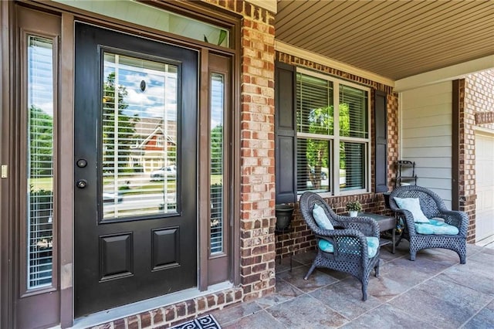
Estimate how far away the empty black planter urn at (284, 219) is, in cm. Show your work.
Edges: (284, 203), (284, 231)
Physical size: about 31.9 cm
Apparent size = 231 - 203 = 28 px
Focal length: about 250 px
Distance from the camera = focal length * physical size / apparent size = 250 * 31.9 / 28 = 284.8 cm
